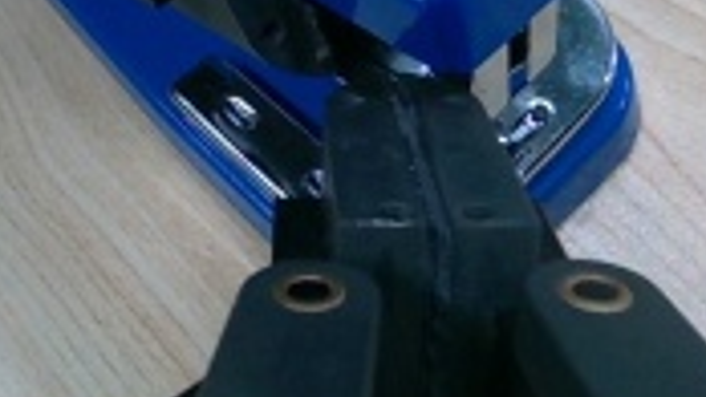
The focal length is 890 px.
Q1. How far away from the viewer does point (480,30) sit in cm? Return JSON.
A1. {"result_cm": 8.3}

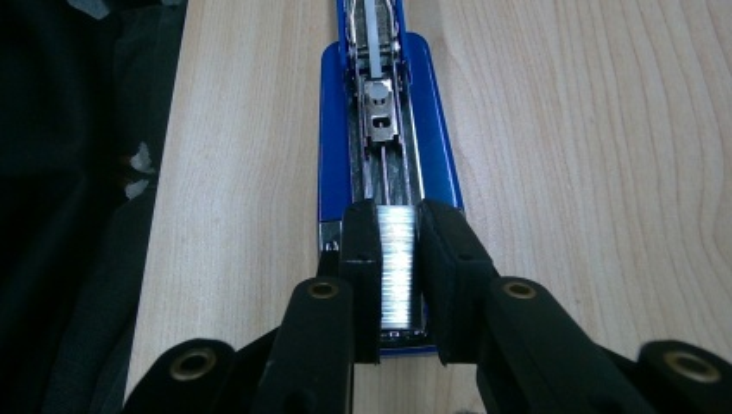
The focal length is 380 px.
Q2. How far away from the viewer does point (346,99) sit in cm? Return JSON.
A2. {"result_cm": 15.2}

